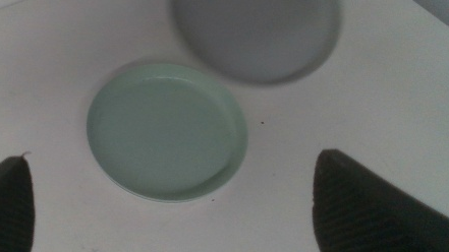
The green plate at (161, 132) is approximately 7 inches in width.
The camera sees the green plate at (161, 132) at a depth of 21 inches.
